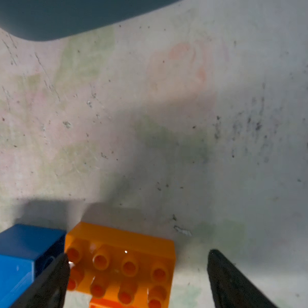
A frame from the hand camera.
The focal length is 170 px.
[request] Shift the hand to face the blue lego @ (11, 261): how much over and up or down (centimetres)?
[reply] Left: 6.7 cm and down: 0.1 cm
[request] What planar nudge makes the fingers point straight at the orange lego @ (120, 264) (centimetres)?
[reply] Left: 0.8 cm and down: 0.1 cm
